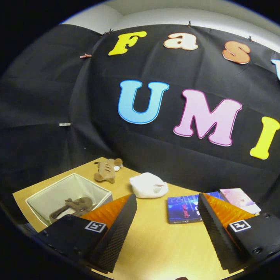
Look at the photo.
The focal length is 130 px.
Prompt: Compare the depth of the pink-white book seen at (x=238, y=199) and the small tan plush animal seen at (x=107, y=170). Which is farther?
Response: Looks like the small tan plush animal.

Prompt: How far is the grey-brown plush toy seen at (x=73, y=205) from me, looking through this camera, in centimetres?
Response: 38.2 centimetres.

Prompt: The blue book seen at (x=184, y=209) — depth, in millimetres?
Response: Around 441 millimetres.

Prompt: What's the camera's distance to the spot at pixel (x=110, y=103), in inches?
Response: I'd say 35.9 inches.

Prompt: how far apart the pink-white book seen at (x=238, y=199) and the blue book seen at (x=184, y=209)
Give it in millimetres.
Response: It's about 294 millimetres.

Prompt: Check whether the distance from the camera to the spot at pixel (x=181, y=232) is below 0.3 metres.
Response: No

